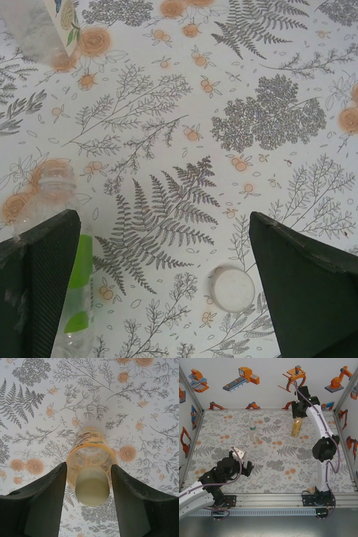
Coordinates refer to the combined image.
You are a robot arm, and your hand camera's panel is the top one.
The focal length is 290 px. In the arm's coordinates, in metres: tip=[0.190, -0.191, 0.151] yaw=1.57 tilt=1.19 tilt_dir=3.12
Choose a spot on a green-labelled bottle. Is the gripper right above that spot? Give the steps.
Green-labelled bottle: pixel (77, 294)
Where the gripper would land: (156, 244)
Gap right in the image ~ -0.061 m
Gap up in the image ~ -0.043 m
Image right, in the arm's axes = (cos(yaw), sin(yaw)) = (cos(1.57), sin(1.57)) = (0.001, 1.000)
Image up, in the arm's axes = (-sin(yaw), cos(yaw)) = (-1.000, 0.001)
Move = gap right * image right + gap up * image up = -0.061 * (0.001, 1.000) + (-0.043) * (-1.000, 0.001) = (0.043, -0.061) m
Target = tip + move = (0.190, -0.191) + (0.043, -0.061) = (0.233, -0.252) m
Length of the move = sqrt(0.043**2 + (-0.061)**2) = 0.075 m
Lined up (within 0.02 m)? 0.075 >= 0.02, so no
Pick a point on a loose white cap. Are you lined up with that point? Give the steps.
Loose white cap: pixel (230, 288)
Where the gripper would land: (156, 244)
Gap right in the image ~ 0.067 m
Gap up in the image ~ -0.040 m
Image right, in the arm's axes = (cos(yaw), sin(yaw)) = (cos(1.57), sin(1.57)) = (0.001, 1.000)
Image up, in the arm's axes = (-sin(yaw), cos(yaw)) = (-1.000, 0.001)
Move = gap right * image right + gap up * image up = 0.067 * (0.001, 1.000) + (-0.040) * (-1.000, 0.001) = (0.040, 0.067) m
Target = tip + move = (0.190, -0.191) + (0.040, 0.067) = (0.230, -0.124) m
Length of the move = sqrt(0.040**2 + 0.067**2) = 0.078 m
Lined up (within 0.02 m)? 0.078 >= 0.02, so no
